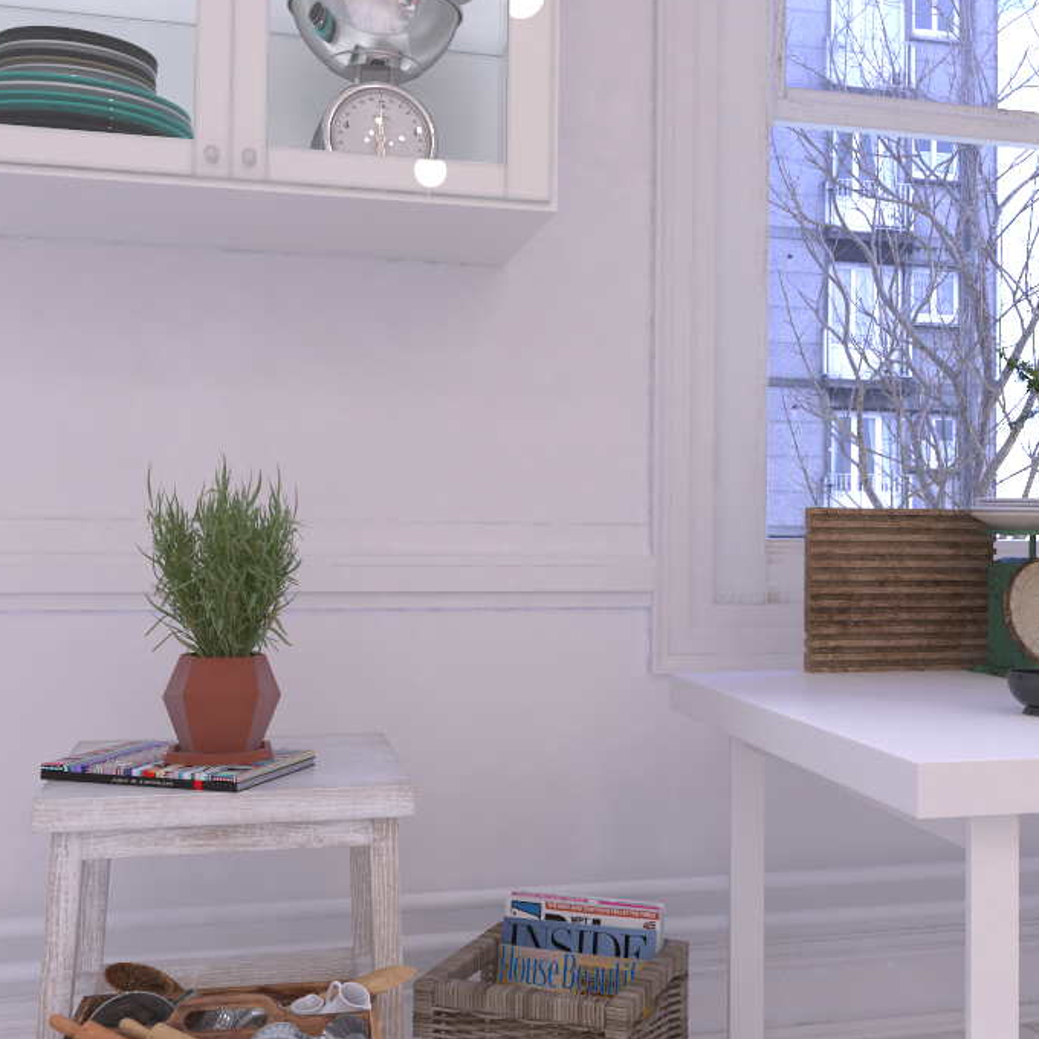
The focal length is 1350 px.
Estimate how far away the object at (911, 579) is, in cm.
197.9
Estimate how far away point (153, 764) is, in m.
1.57
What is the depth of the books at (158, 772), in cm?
157.2
